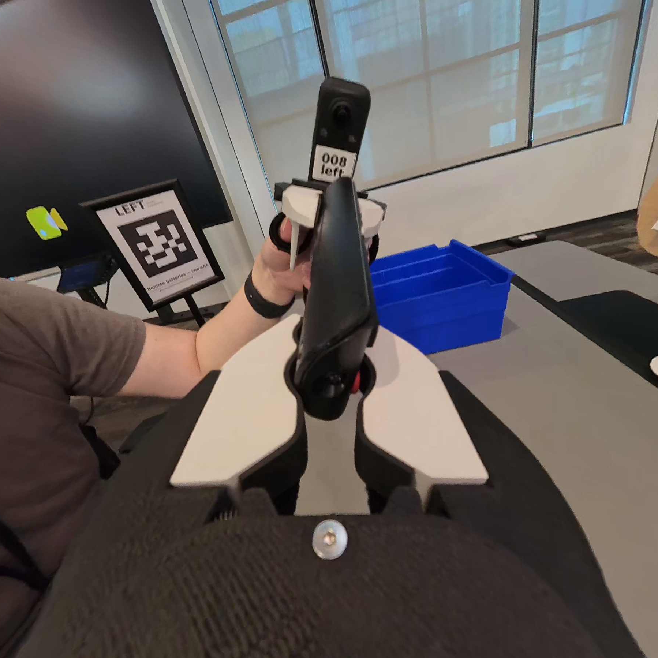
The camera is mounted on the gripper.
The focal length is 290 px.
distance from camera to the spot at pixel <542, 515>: 5.6 centimeters
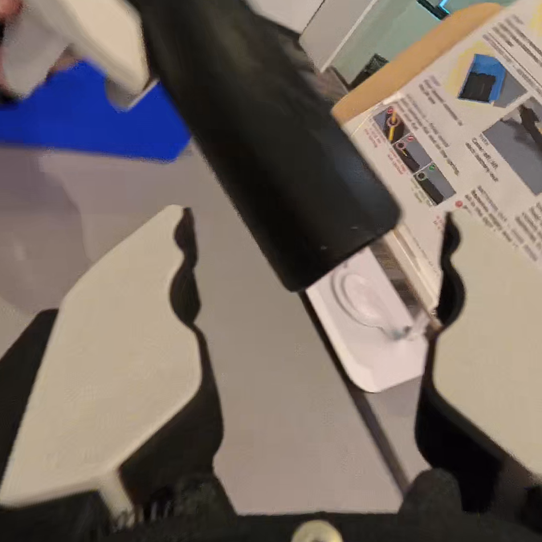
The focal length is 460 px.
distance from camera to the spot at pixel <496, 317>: 8.3 centimeters
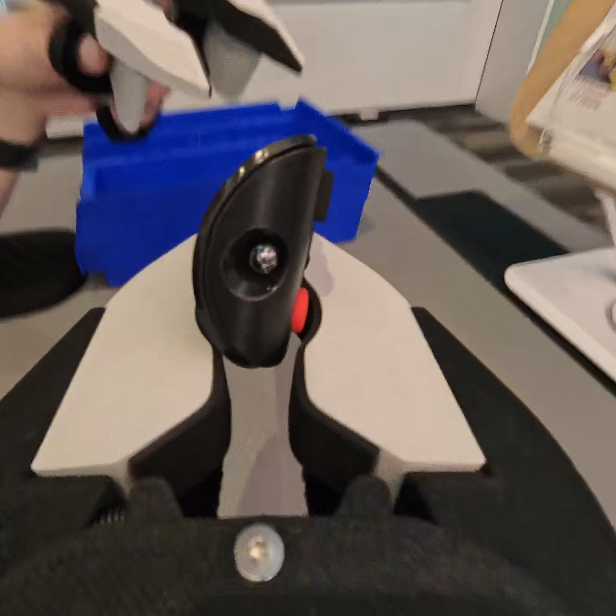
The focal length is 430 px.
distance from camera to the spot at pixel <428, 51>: 293.3 centimeters
